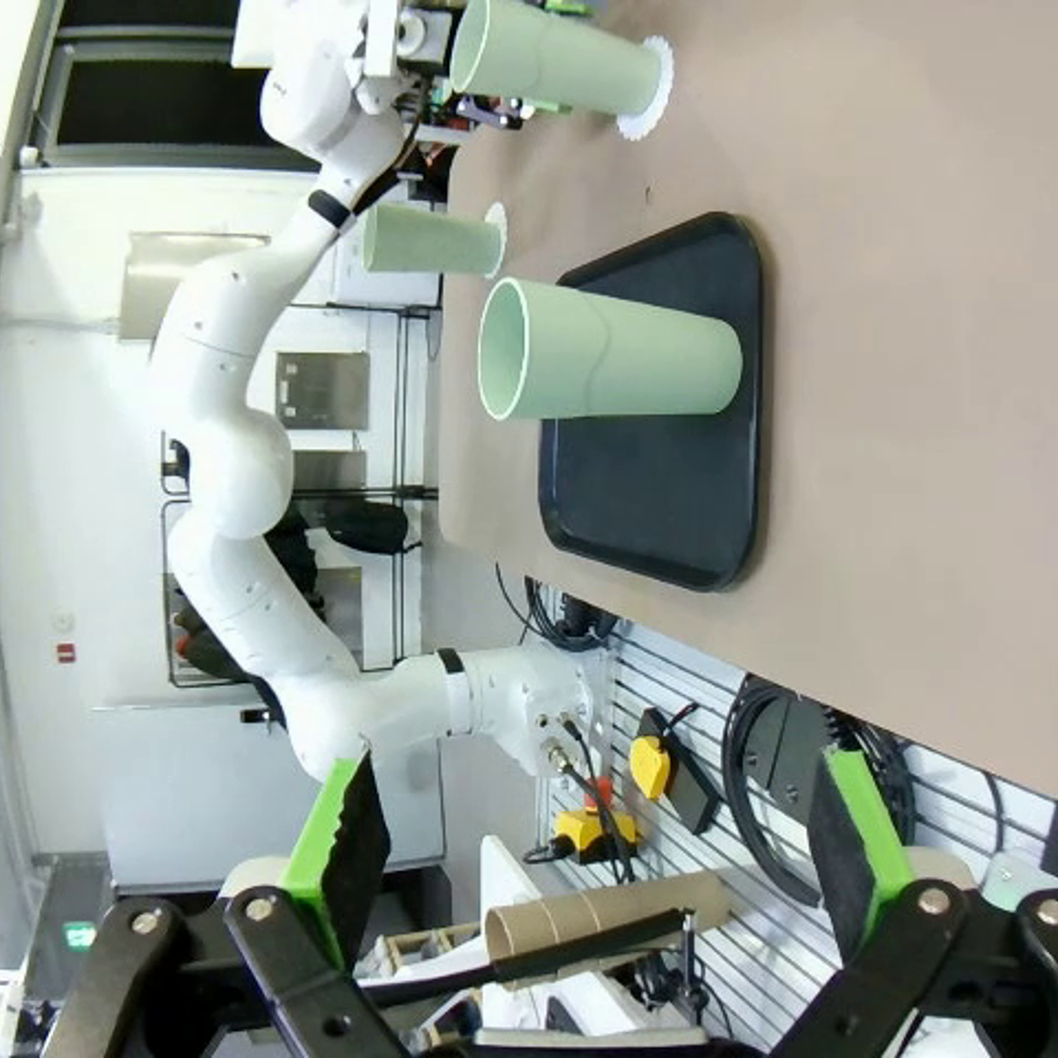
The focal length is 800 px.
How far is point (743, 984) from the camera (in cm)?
75.3
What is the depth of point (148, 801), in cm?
383.7
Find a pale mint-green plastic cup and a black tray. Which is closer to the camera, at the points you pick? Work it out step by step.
Pale mint-green plastic cup: pixel (565, 353), depth ≈ 44.8 cm
Black tray: pixel (644, 494), depth ≈ 63.8 cm
Comparison: 44.8 < 63.8
Answer: pale mint-green plastic cup
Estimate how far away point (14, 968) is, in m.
3.027
